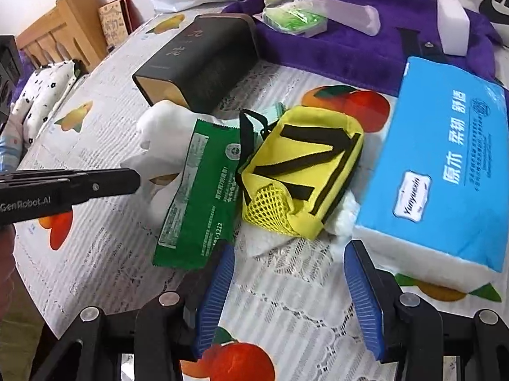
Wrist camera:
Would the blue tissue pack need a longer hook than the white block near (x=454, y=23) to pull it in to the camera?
No
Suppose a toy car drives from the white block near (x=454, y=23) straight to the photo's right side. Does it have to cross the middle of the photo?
No
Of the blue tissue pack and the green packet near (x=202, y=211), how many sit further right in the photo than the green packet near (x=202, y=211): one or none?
One
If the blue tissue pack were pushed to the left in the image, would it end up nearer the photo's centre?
Yes
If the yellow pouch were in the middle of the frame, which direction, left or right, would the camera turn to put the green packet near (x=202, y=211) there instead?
Left
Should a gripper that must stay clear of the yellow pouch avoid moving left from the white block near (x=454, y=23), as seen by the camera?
Yes
